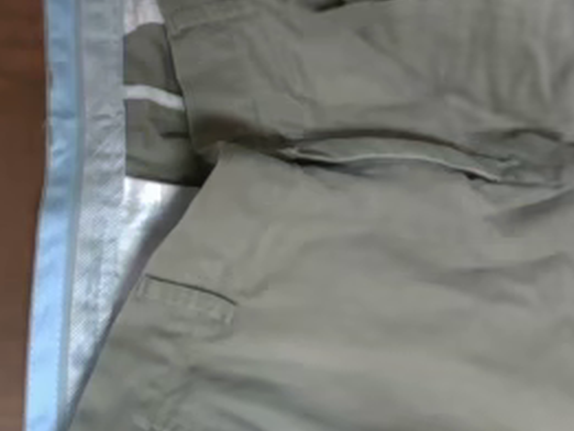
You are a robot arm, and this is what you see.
1. How far away from the viewer does pixel [326, 403] sit, in millimetres? Tell me briefly.
The image puts pixel [326, 403] at a depth of 369 millimetres.
2. Could you work out the distance between pixel [326, 403] and pixel [326, 7], in millimetres? Tell me briefly.
From pixel [326, 403] to pixel [326, 7] it is 216 millimetres.
3. What distance is pixel [166, 100] from the camera at, in millimetres? Use a full sentence.
The distance between the camera and pixel [166, 100] comes out to 377 millimetres.
4. How far does pixel [276, 130] lie from the point of view of this shot, in millimetres? Tell me briefly.
Along the camera's viewing axis, pixel [276, 130] is 390 millimetres out.
5. Tell me the distance from the viewpoint to pixel [245, 135]. Answer in millimetres. Tell me briefly.
Looking through the camera, pixel [245, 135] is about 383 millimetres away.
6. is pixel [326, 7] further away than 200 millimetres from cam
Yes
7. Estimate the distance between the camera and pixel [163, 53]. Answer in millimetres. Tell me briefly.
The distance between the lens and pixel [163, 53] is 382 millimetres.
8. Straight-line distance, pixel [276, 130] to pixel [412, 159], in millimetres? Tell me briefly.
The distance from pixel [276, 130] to pixel [412, 159] is 73 millimetres.
